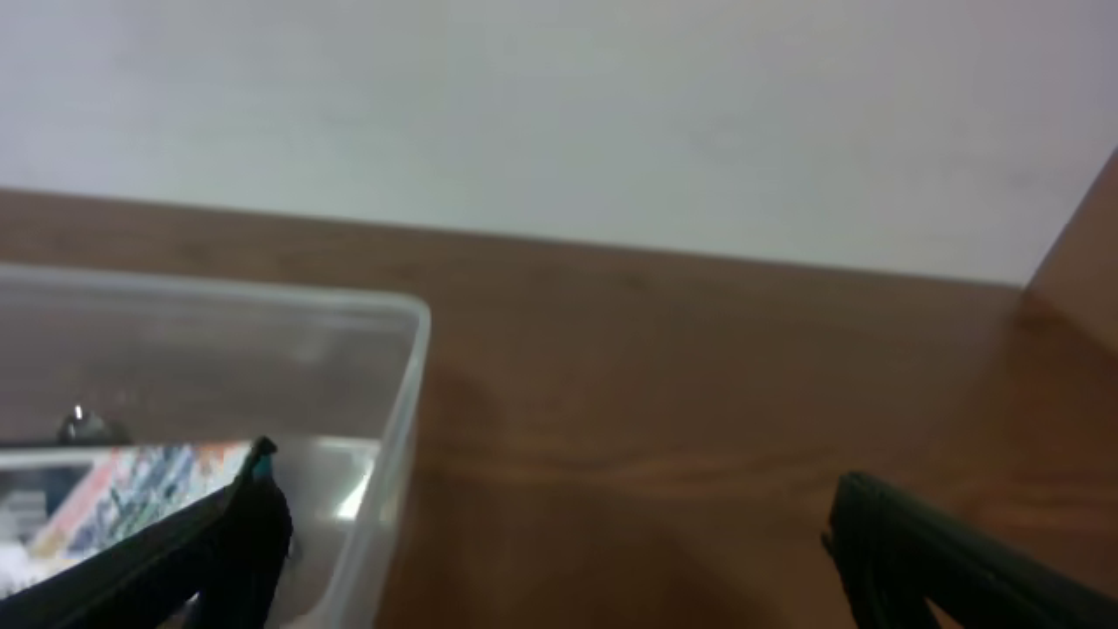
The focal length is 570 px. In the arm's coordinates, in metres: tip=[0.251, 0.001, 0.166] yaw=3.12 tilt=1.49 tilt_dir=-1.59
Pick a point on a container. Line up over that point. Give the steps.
Container: pixel (200, 359)
Where the gripper would land: below the picture
Gap right in the picture ≈ -0.189 m
Gap up in the picture ≈ 0.190 m
Picture right, in the arm's axes = (cos(yaw), sin(yaw)) = (cos(3.12), sin(3.12)) = (-1.000, 0.022)
Picture up, in the arm's axes = (-sin(yaw), cos(yaw)) = (-0.022, -1.000)
Move = gap right × picture right + gap up × picture up = -0.189 × (-1.000, 0.022) + 0.190 × (-0.022, -1.000) = (0.185, -0.194) m
Goal = tip + move = (0.251, 0.001) + (0.185, -0.194) = (0.436, -0.193) m
Length of the move = √(0.185² + (-0.194)²) = 0.268 m
Lined up before the move (within 0.02 m)? 0.268 ≥ 0.02, so no
